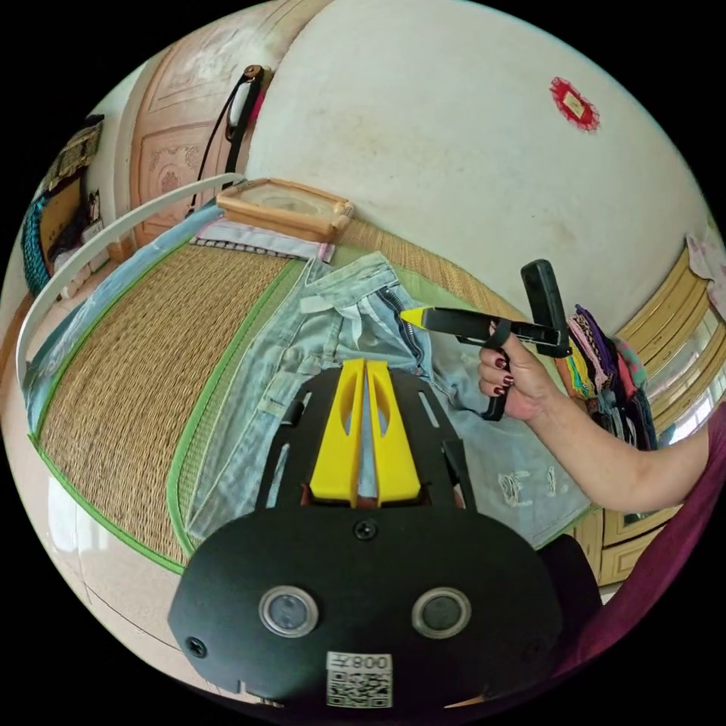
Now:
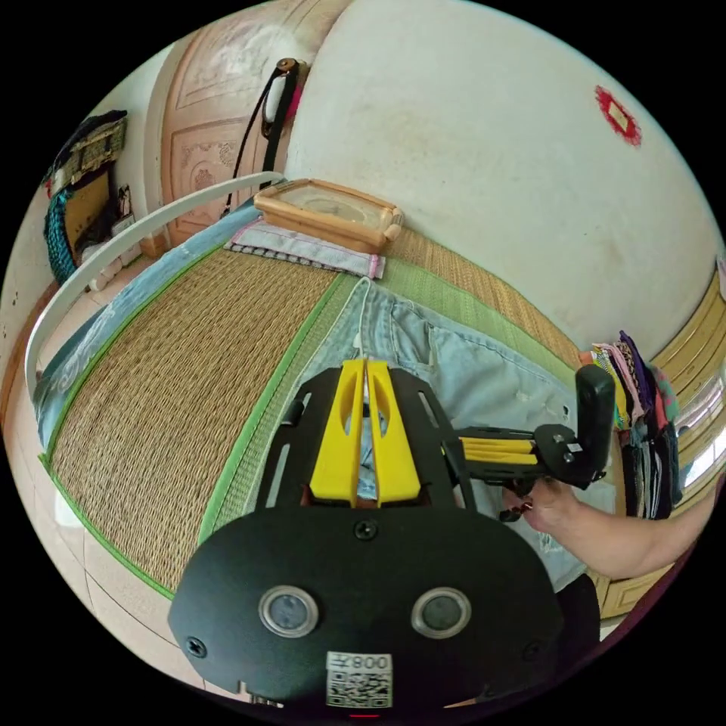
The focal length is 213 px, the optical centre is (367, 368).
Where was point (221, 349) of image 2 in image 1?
[188, 324]
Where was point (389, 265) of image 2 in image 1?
[338, 251]
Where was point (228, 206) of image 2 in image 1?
[193, 207]
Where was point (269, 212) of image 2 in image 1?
[230, 210]
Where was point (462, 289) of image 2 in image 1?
[409, 270]
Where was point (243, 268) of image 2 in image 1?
[206, 258]
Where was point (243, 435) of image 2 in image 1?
[207, 389]
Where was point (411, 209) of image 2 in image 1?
[362, 202]
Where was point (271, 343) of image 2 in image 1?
[231, 317]
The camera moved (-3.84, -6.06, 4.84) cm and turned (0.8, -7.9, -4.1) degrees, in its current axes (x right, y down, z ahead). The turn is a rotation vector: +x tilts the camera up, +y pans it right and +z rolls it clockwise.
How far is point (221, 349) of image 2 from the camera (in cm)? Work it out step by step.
Same point in image 1: (188, 324)
Lens distortion: too large to triangulate
Depth ~ 26.0 cm
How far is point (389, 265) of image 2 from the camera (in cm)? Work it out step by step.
Same point in image 1: (338, 251)
Lens distortion: too large to triangulate
Depth ~ 51.6 cm
